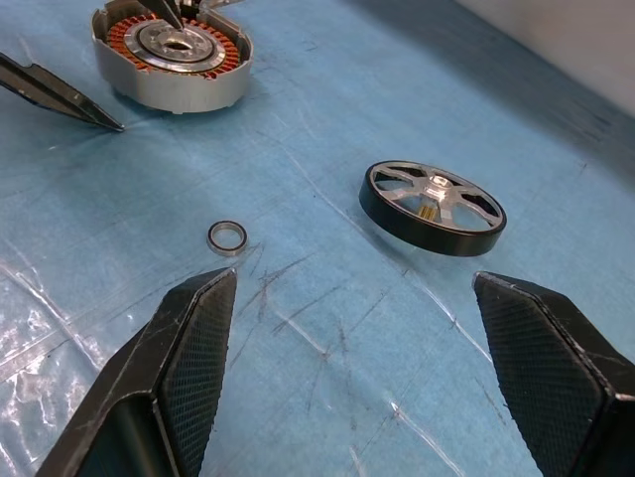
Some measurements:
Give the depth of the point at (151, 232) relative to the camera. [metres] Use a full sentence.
The distance between the lens and the point at (151, 232) is 0.189 m.
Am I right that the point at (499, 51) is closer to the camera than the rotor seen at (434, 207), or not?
No.
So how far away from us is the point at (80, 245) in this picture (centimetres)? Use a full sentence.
The depth of the point at (80, 245) is 17.4 cm.
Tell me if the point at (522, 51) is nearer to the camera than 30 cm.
No.
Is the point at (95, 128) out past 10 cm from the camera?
Yes.
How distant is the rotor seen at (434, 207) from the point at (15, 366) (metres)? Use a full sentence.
The straight-line distance between the point at (15, 366) and the rotor seen at (434, 207) is 0.199 m.
